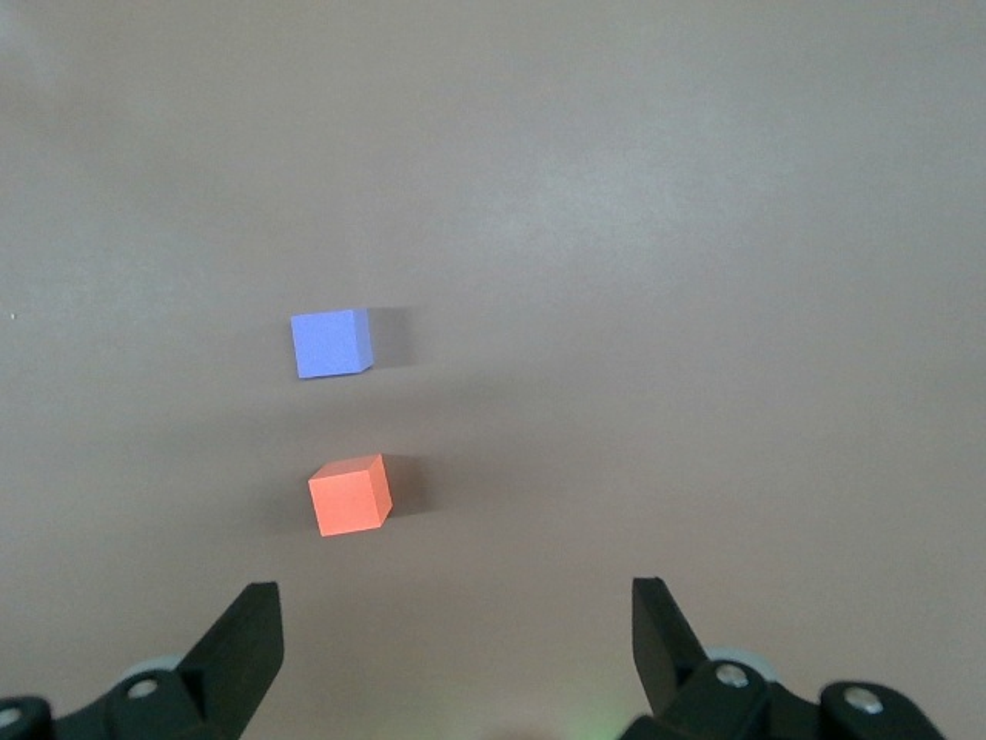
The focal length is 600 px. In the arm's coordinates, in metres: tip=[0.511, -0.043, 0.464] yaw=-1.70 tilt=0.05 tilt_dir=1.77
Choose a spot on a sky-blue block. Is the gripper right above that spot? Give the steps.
Sky-blue block: at (333, 346)
Spot straight below the gripper: (503, 369)
Offset right in the image ≈ -0.161 m
Offset up in the image ≈ 0.033 m
Image right, in the arm's axes = (cos(yaw), sin(yaw)) = (cos(-1.70), sin(-1.70)) = (-0.129, -0.992)
Image up, in the arm's axes = (-sin(yaw), cos(yaw)) = (0.992, -0.129)
Move = offset right · image right + offset up · image up = -0.161 · (-0.129, -0.992) + 0.033 · (0.992, -0.129) = (0.054, 0.155) m
Goal = tip + move = (0.511, -0.043) + (0.054, 0.155) = (0.565, 0.112) m
Distance to move = √(0.054² + 0.155²) = 0.164 m
Lined up (within 0.02 m)? 0.164 ≥ 0.02, so no
